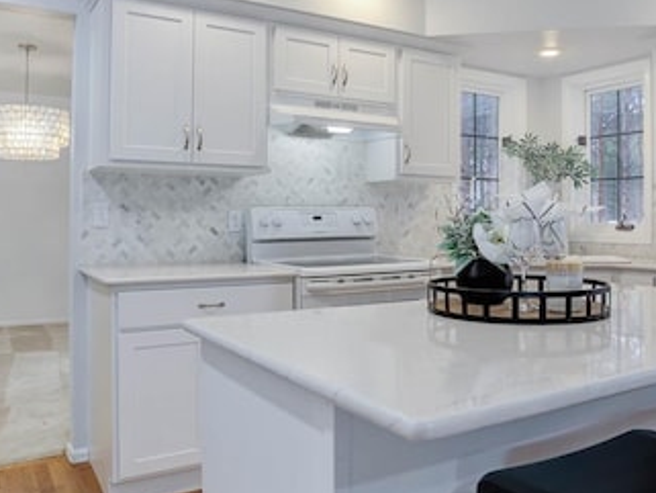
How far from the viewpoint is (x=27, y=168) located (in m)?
6.85

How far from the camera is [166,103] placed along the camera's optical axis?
3040 millimetres

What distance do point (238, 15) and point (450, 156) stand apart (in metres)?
1.46

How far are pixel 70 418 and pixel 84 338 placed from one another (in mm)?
603

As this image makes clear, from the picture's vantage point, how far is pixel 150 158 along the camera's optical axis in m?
3.02

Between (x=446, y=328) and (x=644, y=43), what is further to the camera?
(x=644, y=43)

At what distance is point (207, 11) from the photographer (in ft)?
10.2

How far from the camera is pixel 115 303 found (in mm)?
2712

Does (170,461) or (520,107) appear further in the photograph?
(520,107)

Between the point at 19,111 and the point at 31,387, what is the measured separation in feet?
6.42

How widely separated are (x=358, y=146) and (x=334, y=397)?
10.1ft

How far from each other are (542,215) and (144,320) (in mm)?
1746

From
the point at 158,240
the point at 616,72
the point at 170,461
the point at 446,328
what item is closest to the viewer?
the point at 446,328

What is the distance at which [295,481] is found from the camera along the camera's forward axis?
1.24 meters

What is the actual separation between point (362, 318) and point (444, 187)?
2.71 metres

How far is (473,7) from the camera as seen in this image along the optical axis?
11.7 feet

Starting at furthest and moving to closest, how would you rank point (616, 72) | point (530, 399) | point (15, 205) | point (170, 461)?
point (15, 205), point (616, 72), point (170, 461), point (530, 399)

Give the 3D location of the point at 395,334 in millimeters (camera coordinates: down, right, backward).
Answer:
(192, 151, -1459)

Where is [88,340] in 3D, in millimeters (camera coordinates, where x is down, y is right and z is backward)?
(441, -1123, -3237)

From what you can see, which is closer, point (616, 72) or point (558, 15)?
point (558, 15)

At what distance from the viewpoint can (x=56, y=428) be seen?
3.68 m

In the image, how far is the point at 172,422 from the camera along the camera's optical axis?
9.27 feet

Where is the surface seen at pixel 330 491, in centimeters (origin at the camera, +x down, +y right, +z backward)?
(41, 1, -113)
